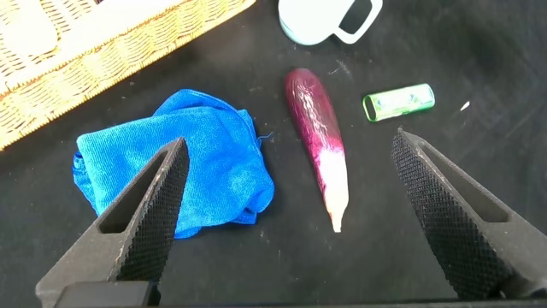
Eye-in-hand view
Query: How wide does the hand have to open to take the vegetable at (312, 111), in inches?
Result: 1.4 inches
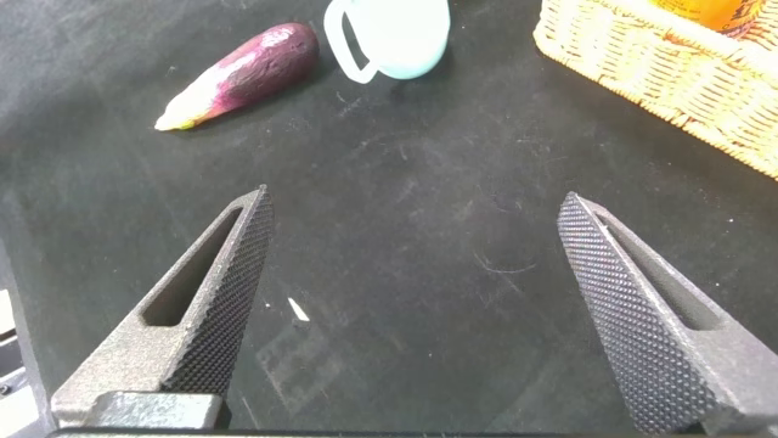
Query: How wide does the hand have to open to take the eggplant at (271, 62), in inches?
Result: 1.7 inches
